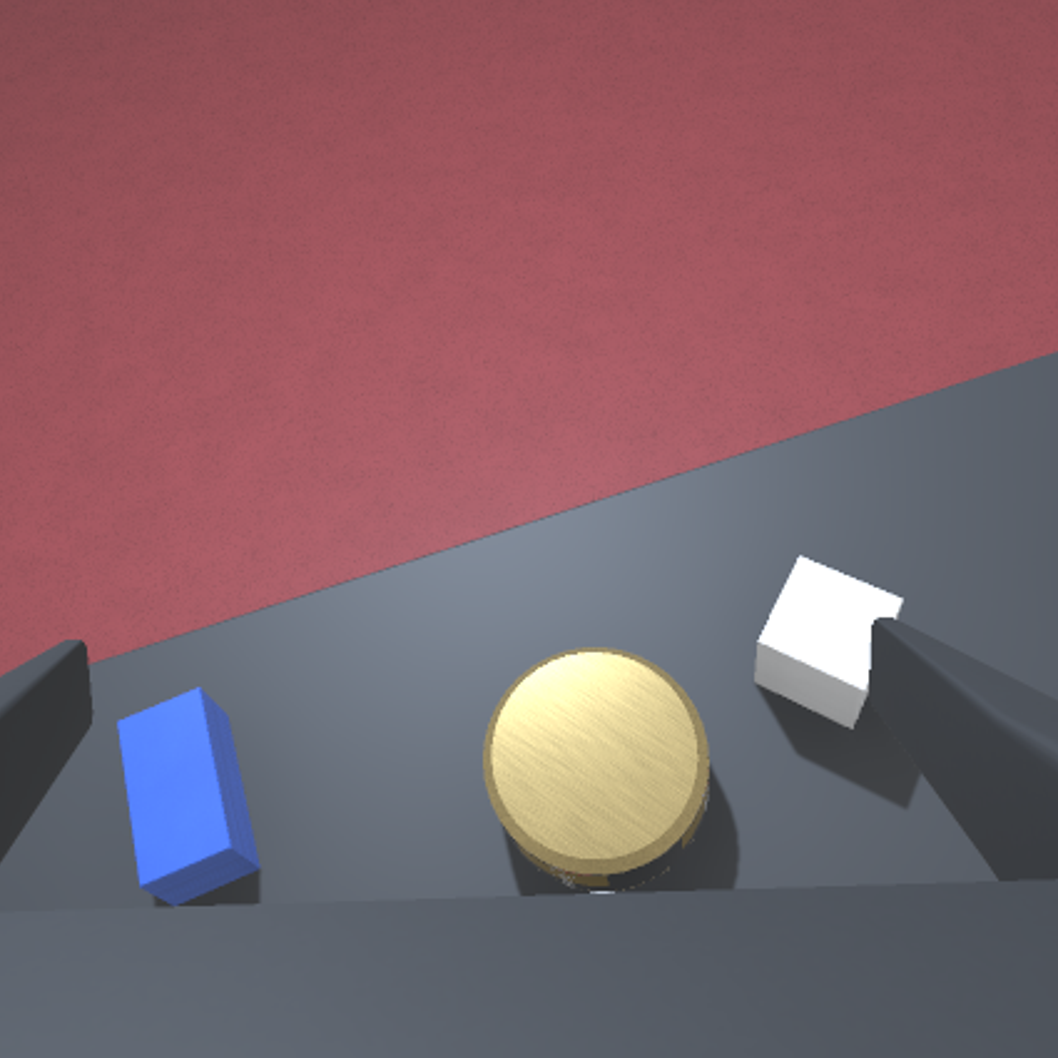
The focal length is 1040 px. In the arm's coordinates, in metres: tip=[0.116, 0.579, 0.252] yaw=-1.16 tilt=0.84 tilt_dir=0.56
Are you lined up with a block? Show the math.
Block: at (822, 641)
Where the gripper would land if lowered straight down: (593, 927)
Gap right in the picture ≈ 0.088 m
Gap up in the picture ≈ 0.108 m
Picture right, in the arm's axes = (cos(yaw), sin(yaw)) = (cos(-1.16), sin(-1.16)) = (0.399, -0.917)
Picture up, in the arm's axes = (-sin(yaw), cos(yaw)) = (0.917, 0.399)
Move = gap right × picture right + gap up × picture up = 0.088 × (0.399, -0.917) + 0.108 × (0.917, 0.399) = (0.134, -0.038) m
Goal = tip + move = (0.116, 0.579) + (0.134, -0.038) = (0.250, 0.541) m
Distance to move = √(0.134² + (-0.038)²) = 0.139 m
Lined up (within 0.02 m)? 0.139 ≥ 0.02, so no
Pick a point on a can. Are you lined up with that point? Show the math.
Can: at (598, 767)
Where the gripper would land if lowered straight down: (593, 927)
Gap right in the picture ≈ -0.001 m
Gap up in the picture ≈ 0.069 m
Picture right, in the arm's axes = (cos(yaw), sin(yaw)) = (cos(-1.16), sin(-1.16)) = (0.399, -0.917)
Picture up, in the arm's axes = (-sin(yaw), cos(yaw)) = (0.917, 0.399)
Move = gap right × picture right + gap up × picture up = -0.001 × (0.399, -0.917) + 0.069 × (0.917, 0.399) = (0.063, 0.028) m
Goal = tip + move = (0.116, 0.579) + (0.063, 0.028) = (0.179, 0.607) m
Distance to move = √(0.063² + 0.028²) = 0.069 m
Lined up (within 0.02 m)? 0.069 ≥ 0.02, so no
